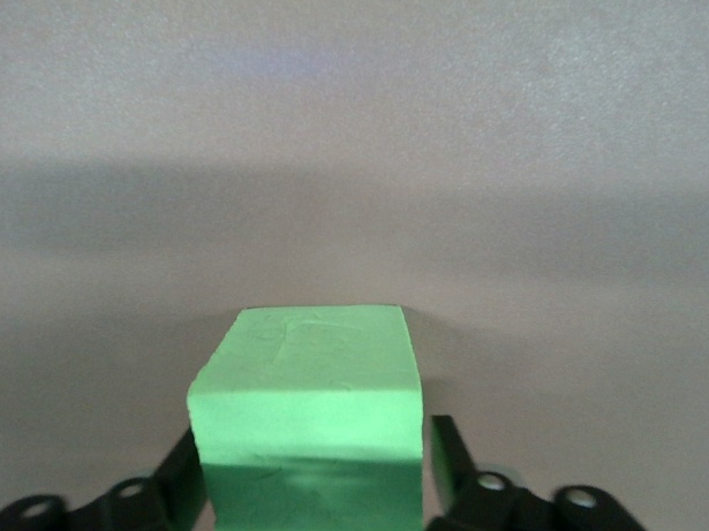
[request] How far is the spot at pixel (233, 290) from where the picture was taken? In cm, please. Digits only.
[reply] 16.9
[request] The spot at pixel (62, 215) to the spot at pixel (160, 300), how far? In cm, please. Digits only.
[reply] 4.6
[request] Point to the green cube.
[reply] (308, 386)
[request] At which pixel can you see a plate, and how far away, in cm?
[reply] Plate not visible
